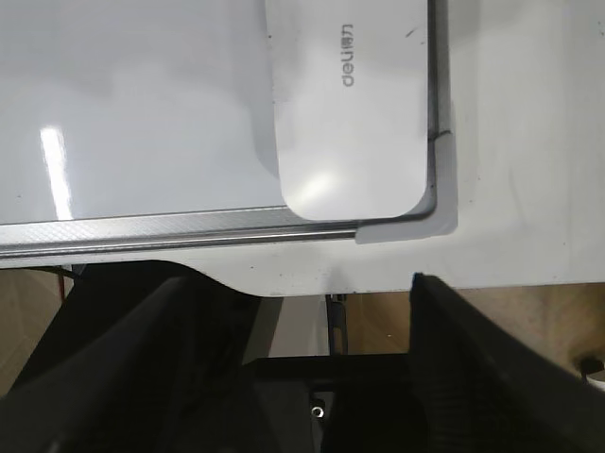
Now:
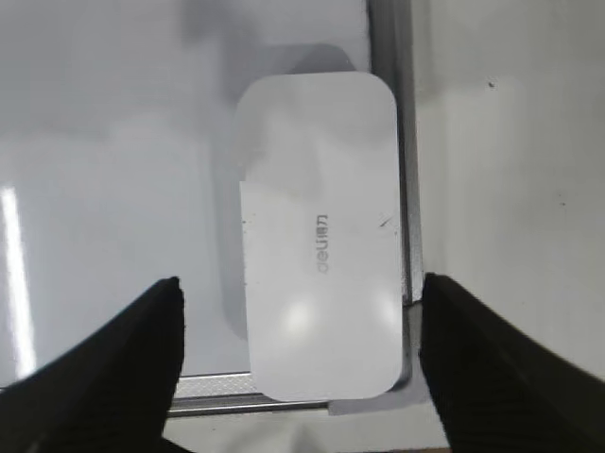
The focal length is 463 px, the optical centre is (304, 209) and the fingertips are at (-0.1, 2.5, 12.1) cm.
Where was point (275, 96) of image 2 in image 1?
out of view
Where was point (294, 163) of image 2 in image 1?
out of view
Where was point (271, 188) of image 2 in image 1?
out of view
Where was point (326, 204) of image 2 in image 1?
[351, 13]
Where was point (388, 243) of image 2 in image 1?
[415, 54]
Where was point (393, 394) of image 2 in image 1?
[417, 224]
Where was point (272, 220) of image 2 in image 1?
[297, 31]
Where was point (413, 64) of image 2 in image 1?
out of view
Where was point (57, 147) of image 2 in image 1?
out of view
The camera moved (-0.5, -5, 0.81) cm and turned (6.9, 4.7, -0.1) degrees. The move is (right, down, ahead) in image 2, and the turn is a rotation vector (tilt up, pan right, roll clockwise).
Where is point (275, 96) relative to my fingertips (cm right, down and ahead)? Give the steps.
In image 1: out of view, so can't triangulate
Depth ≈ 17.9 cm
Right of the camera = (x − centre x) × depth ÷ focal length = (275 − 304) × 17.9 ÷ 463 = -1.1 cm
Down from the camera = (y − centre y) × depth ÷ focal length = (96 − 209) × 17.9 ÷ 463 = -4.4 cm
Offset = (right, down, depth) − fingertips = (-1.1, -4.4, 17.9) − (-0.1, 2.5, 12.1) = (-1.0, -6.9, 5.8) cm
Would closing now pinch that exact spot? no
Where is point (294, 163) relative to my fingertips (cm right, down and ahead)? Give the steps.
In image 1: out of view, so can't triangulate
Depth ≈ 17.6 cm
Right of the camera = (x − centre x) × depth ÷ focal length = (294 − 304) × 17.6 ÷ 463 = -0.4 cm
Down from the camera = (y − centre y) × depth ÷ focal length = (163 − 209) × 17.6 ÷ 463 = -1.7 cm
Offset = (right, down, depth) − fingertips = (-0.4, -1.7, 17.6) − (-0.1, 2.5, 12.1) = (-0.3, -4.2, 5.5) cm
Would closing now pinch that exact spot? no
